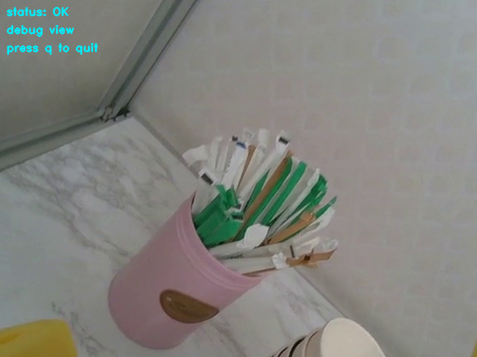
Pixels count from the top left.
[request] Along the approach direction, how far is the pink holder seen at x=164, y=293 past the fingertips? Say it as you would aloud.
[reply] twenty-one centimetres
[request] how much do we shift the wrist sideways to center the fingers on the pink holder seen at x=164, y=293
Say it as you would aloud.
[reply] left ten centimetres
